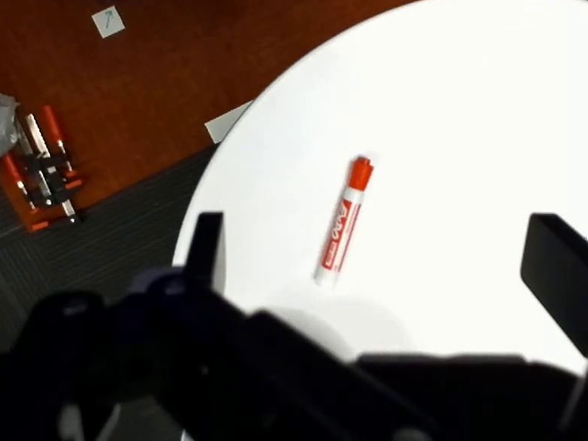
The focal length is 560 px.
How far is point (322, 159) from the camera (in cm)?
48.7
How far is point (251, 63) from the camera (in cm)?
115.9
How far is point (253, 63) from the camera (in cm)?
115.9
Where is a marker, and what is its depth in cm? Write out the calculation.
Location: (350, 201)
Opposite edges: (322, 287), (365, 158)
Apparent size = √((365 - 322)² + (287 - 158)²) = 136 px
True size ≈ 12.5 cm
Depth = focal length · true size / apparent size = 560 · 12.5 / 136 = 51.5 cm
